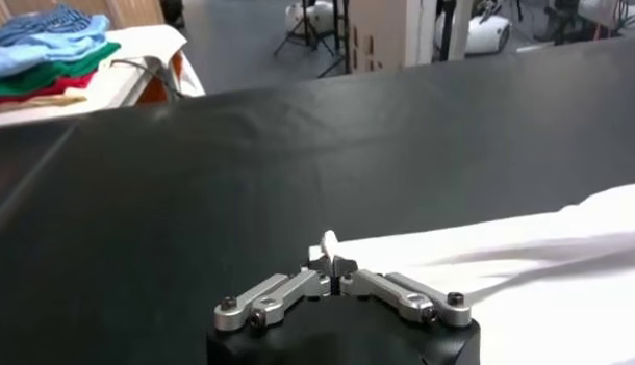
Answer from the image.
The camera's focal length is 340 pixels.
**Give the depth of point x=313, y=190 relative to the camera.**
The camera is 33.7 centimetres from point x=313, y=190.

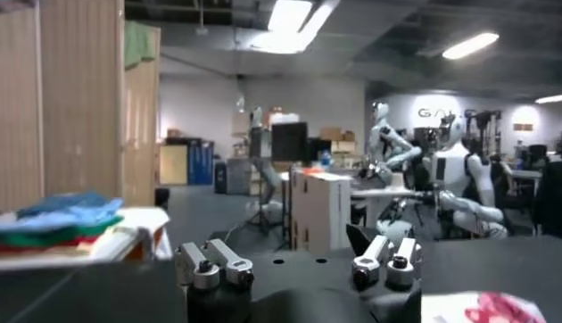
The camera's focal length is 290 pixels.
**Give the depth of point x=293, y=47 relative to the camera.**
The camera is 618.8 centimetres from point x=293, y=47.

